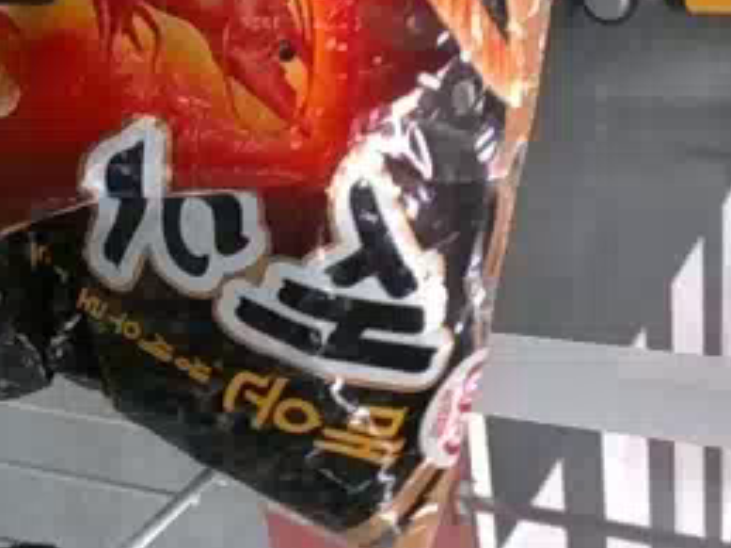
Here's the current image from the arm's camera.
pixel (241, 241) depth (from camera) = 0.19m
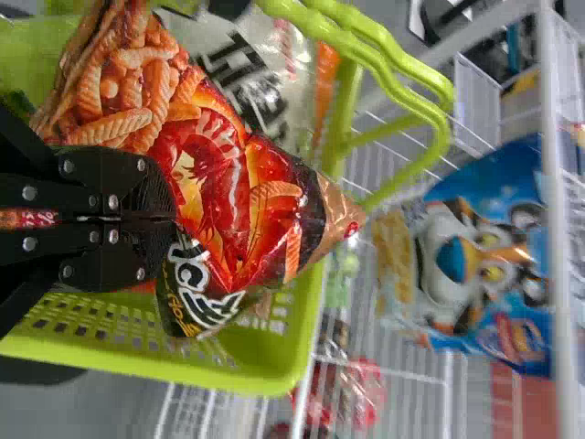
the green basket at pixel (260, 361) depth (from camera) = 0.30m
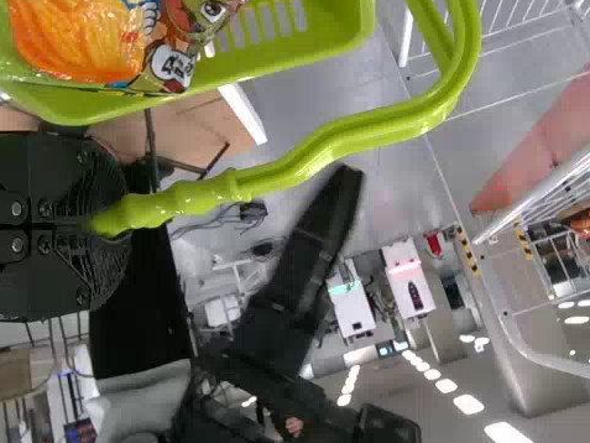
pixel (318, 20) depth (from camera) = 0.41m
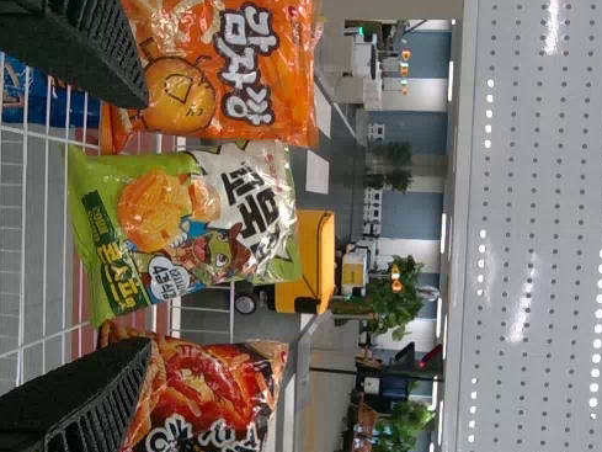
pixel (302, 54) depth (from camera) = 0.48m
